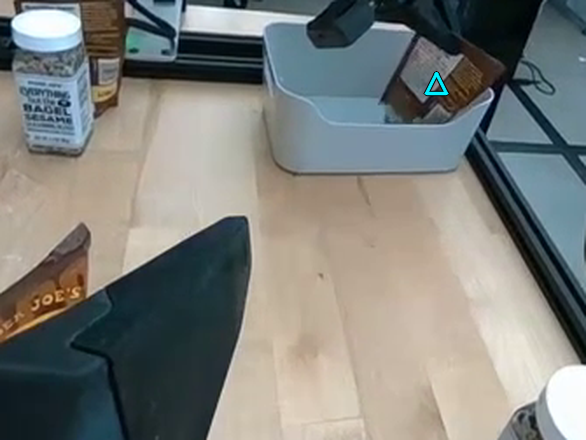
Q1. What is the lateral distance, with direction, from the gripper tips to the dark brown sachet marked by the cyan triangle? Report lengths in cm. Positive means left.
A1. -5.8

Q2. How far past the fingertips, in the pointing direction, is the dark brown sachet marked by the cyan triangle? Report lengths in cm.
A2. 41.1

